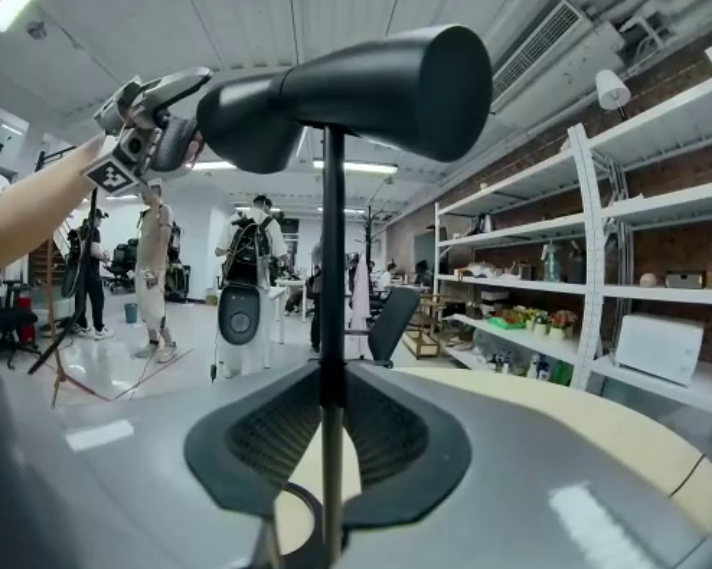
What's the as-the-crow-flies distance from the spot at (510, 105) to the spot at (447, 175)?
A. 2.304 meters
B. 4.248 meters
A
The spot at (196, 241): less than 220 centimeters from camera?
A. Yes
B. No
B
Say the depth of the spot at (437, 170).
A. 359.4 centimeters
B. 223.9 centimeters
A
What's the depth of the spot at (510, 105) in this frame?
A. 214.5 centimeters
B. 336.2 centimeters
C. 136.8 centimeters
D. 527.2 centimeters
C
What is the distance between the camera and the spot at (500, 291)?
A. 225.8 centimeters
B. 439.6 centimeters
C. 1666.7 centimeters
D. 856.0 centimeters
A
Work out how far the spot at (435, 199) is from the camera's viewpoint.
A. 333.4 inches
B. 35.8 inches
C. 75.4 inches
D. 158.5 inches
D
